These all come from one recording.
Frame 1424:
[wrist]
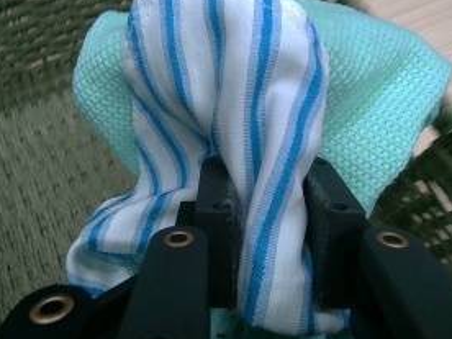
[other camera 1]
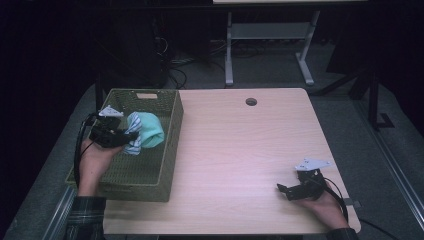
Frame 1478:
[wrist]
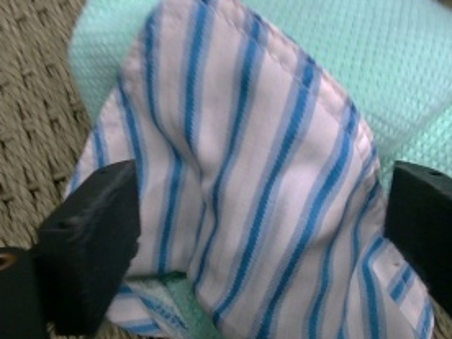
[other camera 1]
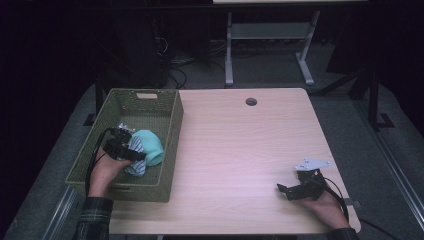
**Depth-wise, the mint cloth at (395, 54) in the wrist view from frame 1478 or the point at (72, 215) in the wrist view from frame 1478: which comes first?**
the point at (72, 215) in the wrist view from frame 1478

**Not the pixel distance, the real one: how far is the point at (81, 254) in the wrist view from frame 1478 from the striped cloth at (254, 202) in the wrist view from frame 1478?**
4.3 centimeters

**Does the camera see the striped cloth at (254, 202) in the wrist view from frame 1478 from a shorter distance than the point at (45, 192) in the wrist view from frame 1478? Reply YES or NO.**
YES

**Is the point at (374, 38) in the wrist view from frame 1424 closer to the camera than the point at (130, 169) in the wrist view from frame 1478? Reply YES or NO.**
NO

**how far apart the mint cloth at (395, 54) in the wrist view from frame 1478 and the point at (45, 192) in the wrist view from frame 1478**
13.6 centimeters

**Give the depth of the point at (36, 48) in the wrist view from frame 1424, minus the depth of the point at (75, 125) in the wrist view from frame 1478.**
14.3 centimeters

